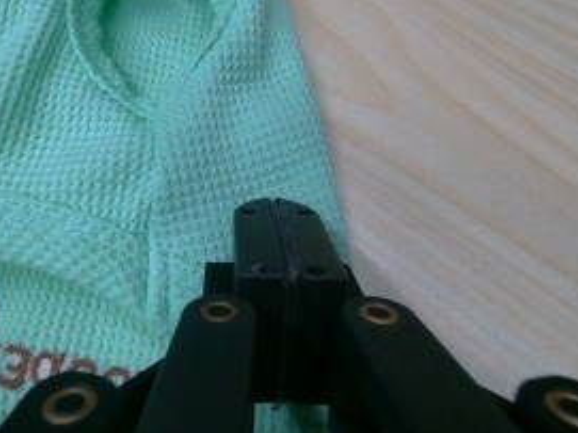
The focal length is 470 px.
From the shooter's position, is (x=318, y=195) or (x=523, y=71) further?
(x=523, y=71)

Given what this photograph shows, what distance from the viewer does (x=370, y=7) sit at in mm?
150

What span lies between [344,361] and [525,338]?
64 millimetres

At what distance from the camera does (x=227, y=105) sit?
11.0 cm

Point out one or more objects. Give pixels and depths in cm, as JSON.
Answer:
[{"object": "green hem", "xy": [39, 107], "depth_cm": 10.5}]

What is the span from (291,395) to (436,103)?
95mm

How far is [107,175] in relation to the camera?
0.097 metres

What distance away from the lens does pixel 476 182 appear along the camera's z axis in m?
0.128

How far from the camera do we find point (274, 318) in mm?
73

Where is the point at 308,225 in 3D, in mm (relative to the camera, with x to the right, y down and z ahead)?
(3, 2, 87)

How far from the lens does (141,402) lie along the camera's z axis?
0.062 meters

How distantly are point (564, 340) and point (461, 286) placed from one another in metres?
0.023

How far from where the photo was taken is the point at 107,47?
12.5 cm

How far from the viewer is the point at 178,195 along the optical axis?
0.095 m

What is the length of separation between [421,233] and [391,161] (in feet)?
0.070

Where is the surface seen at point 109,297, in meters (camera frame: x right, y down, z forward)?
(-0.034, 0.016, 0.086)

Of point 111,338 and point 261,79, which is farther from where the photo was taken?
point 261,79

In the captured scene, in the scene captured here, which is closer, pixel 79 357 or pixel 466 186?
pixel 79 357
